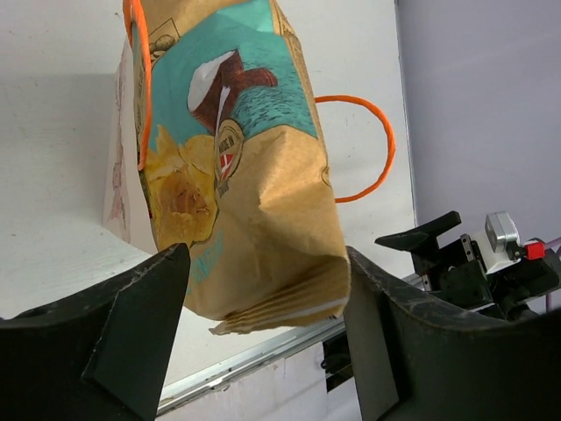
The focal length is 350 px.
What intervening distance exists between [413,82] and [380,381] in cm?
85.6

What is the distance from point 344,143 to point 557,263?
39.5 cm

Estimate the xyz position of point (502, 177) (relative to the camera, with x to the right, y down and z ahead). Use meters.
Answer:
(0.467, -0.074, 0.695)

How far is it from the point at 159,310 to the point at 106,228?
1.284ft

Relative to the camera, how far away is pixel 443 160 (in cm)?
78.9

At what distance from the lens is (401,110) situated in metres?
0.788

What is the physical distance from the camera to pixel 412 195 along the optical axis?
0.836 m

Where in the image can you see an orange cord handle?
(390,140)

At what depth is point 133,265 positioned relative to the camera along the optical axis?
1.584 feet

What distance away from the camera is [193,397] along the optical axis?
0.541 m

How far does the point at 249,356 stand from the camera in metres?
0.597

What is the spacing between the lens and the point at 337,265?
97mm

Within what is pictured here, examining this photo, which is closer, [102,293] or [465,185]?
[102,293]

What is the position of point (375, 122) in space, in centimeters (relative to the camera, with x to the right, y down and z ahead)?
(21.9, -19.7, 73.9)

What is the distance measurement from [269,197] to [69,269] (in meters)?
0.435

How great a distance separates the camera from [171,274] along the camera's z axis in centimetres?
12.5

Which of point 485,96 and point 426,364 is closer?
point 426,364

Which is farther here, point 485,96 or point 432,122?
point 432,122
